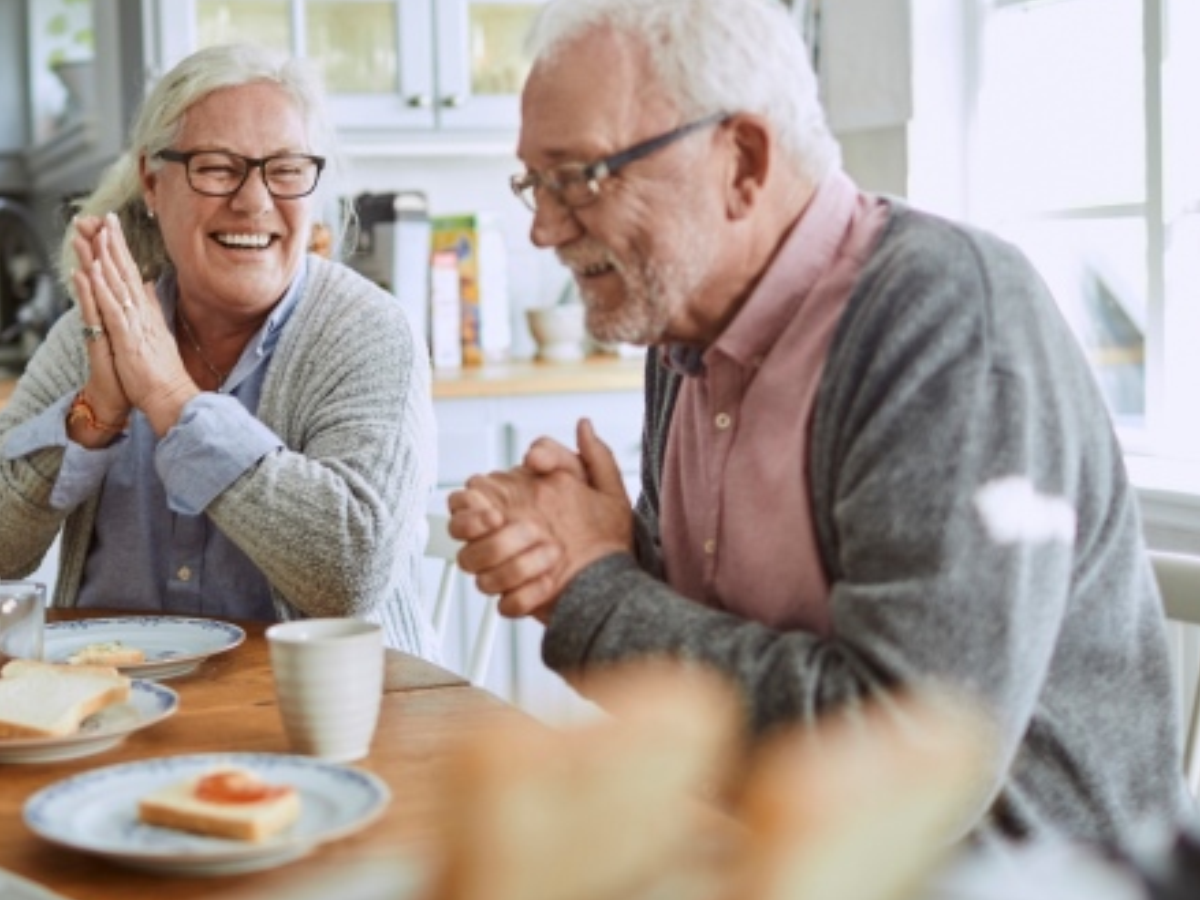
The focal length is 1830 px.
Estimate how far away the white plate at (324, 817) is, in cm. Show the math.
Edge pixels: (21, 812), (385, 812)
Actual size: about 22.0 cm
Size in pixels = 385 - 21 = 364 px
Distance from the camera = focal length * actual size / size in pixels = 1830 * 22.0 / 364 = 110.6 cm
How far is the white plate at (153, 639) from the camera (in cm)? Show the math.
Edge pixels: (43, 639), (245, 639)
Actual size: about 18.7 cm
Size in pixels = 245 - 43 = 202 px
Distance from the camera = focal length * actual size / size in pixels = 1830 * 18.7 / 202 = 169.4 cm
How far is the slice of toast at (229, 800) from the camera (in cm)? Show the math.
Edge pixels: (141, 799), (297, 818)
Actual size: about 9.2 cm
Size in pixels = sqrt((297 - 141)^2 + (818 - 799)^2) = 157 px
Distance from the camera = focal length * actual size / size in pixels = 1830 * 9.2 / 157 = 107.2 cm
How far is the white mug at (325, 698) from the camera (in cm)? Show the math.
Edge pixels: (330, 618), (330, 762)
Actual size: about 9.8 cm
Size in pixels = 762 - 618 = 144 px
Distance from the camera = focal length * actual size / size in pixels = 1830 * 9.8 / 144 = 124.5 cm
